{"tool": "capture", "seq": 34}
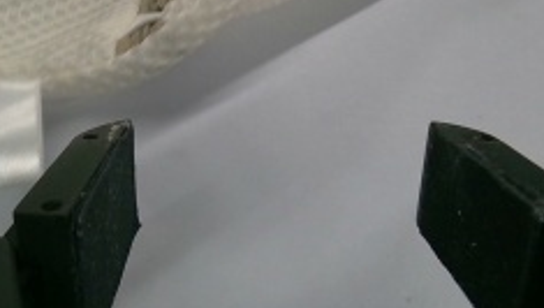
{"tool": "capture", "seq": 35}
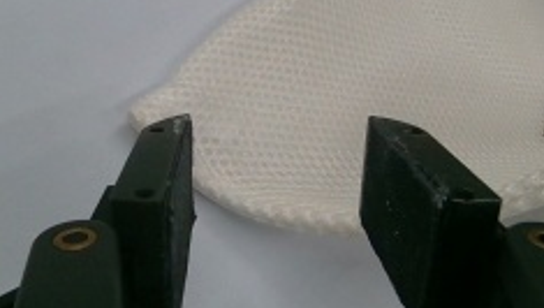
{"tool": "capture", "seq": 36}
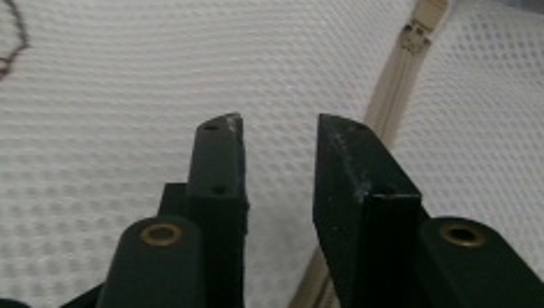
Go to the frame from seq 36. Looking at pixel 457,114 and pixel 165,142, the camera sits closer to pixel 165,142.
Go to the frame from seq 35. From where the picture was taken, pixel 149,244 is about 7.7cm away.
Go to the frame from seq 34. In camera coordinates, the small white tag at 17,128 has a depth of 13.6cm.
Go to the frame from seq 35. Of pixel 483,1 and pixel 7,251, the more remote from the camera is pixel 483,1.
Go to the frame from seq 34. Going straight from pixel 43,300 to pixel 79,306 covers 0.5cm.
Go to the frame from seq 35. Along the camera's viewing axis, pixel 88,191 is 15.5cm out.
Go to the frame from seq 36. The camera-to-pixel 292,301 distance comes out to 12.0cm.
